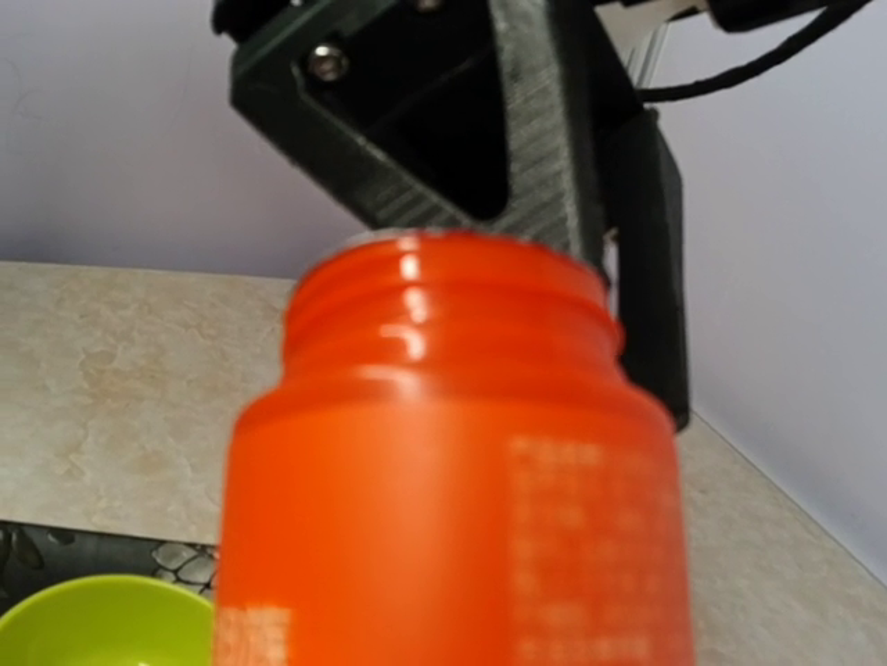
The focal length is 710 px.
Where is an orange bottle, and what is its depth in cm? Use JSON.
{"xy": [453, 491], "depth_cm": 5.4}
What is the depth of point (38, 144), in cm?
64.8
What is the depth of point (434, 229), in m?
0.10
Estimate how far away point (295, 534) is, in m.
0.06
